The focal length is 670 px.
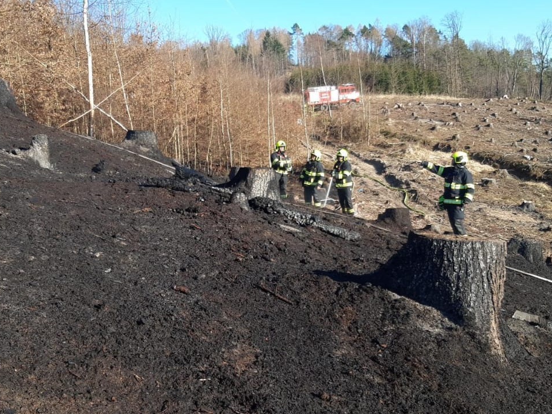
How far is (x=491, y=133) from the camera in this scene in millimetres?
29123

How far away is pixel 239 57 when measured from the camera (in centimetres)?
2443

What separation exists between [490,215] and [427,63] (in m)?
45.6

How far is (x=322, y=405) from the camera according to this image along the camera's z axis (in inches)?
159

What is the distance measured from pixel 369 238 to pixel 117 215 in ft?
11.1

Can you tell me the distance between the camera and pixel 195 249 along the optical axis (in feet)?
20.2

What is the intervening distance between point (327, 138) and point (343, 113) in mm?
1966

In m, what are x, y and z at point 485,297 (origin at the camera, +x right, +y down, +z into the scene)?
(1.54, 0.67, 5.03)

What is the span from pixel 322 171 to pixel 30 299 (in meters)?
9.87

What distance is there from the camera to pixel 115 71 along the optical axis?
17.7m

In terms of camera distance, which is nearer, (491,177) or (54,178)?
(54,178)

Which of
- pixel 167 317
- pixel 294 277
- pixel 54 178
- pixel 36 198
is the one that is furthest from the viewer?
pixel 54 178

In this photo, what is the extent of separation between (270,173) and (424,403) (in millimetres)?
6292

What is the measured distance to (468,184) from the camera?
1044 centimetres

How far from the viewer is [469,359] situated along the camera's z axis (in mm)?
4762

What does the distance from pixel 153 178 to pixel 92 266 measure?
365cm

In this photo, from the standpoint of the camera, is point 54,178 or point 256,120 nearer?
point 54,178

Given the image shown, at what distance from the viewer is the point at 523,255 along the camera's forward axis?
9.55 m

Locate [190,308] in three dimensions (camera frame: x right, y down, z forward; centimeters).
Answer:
(-63, 74, 488)

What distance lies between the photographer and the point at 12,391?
3.56 m

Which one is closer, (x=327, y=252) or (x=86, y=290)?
(x=86, y=290)

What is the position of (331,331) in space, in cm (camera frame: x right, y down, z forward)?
(40, 90, 488)

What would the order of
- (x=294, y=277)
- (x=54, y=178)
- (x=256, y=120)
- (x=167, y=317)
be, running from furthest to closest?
(x=256, y=120) > (x=54, y=178) > (x=294, y=277) > (x=167, y=317)
